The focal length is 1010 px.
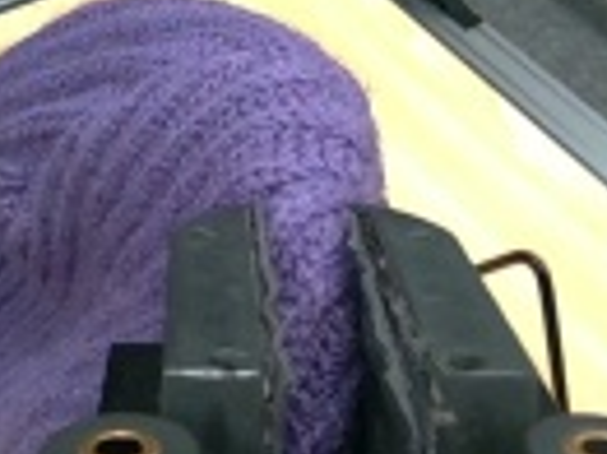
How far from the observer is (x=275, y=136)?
0.125 meters

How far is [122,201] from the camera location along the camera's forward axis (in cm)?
13.9

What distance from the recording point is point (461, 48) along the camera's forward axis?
145.5 cm

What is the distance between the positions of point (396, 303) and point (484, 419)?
1.6 cm

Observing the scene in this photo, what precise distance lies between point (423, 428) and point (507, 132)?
45.3cm

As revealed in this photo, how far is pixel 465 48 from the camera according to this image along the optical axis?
145.6 centimetres

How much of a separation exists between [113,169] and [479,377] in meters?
0.078

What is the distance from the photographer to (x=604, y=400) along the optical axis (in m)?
0.424

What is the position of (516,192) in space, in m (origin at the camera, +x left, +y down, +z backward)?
(-0.101, -0.017, -0.492)

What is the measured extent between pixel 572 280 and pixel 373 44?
17.1 cm

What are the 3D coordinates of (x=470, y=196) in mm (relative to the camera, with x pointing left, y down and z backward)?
(-78, -14, -487)

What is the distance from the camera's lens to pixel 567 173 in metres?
0.503

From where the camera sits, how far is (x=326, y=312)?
101 mm

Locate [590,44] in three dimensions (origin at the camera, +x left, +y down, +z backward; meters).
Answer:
(-0.410, -0.264, -1.487)

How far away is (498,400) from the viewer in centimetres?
7.7

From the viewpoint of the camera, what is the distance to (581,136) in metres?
1.361

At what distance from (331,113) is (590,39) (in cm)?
144.8
